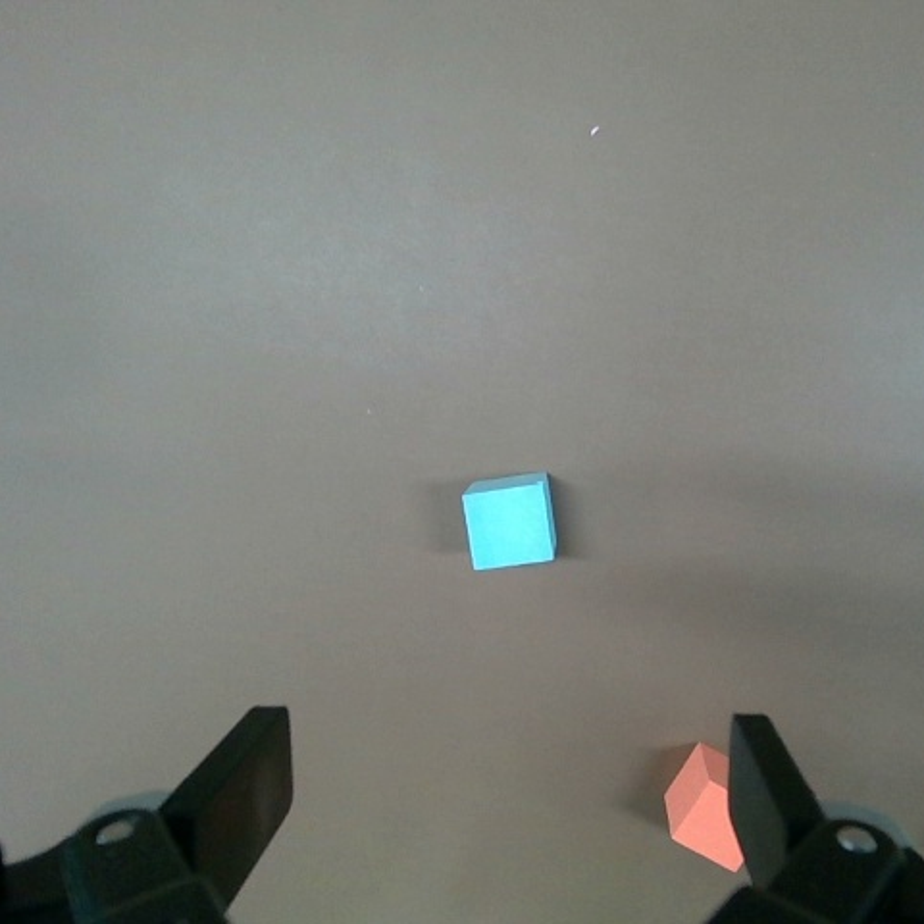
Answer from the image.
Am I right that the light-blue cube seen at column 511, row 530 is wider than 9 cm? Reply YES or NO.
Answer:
NO
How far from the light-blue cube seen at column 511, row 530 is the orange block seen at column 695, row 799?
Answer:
around 26.2 cm
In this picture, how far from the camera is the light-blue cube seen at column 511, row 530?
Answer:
around 56.0 cm
